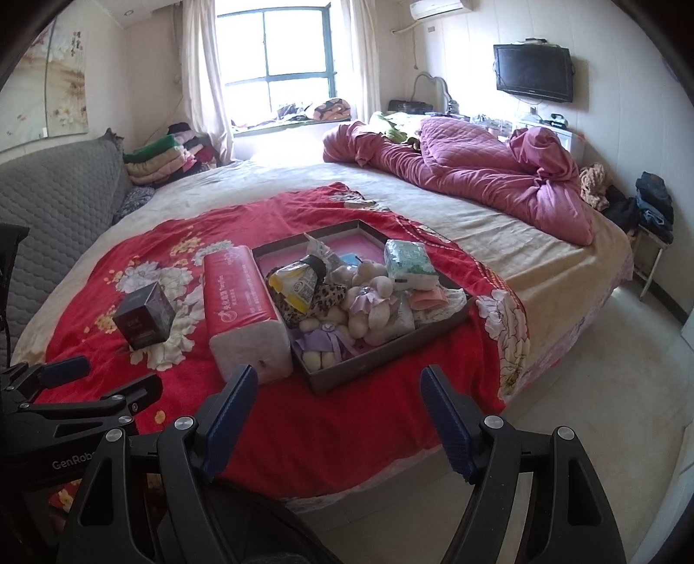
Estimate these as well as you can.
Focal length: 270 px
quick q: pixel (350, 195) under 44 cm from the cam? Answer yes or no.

no

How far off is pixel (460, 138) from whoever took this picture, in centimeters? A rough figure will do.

The depth is 87 cm.

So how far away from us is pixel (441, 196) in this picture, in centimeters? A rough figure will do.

Approximately 75 cm.

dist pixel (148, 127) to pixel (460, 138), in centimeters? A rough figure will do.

It comes to 294 cm.

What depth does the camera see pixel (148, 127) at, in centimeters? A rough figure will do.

Maybe 184 cm.

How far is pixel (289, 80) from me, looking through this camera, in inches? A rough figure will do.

I'd estimate 108 in.

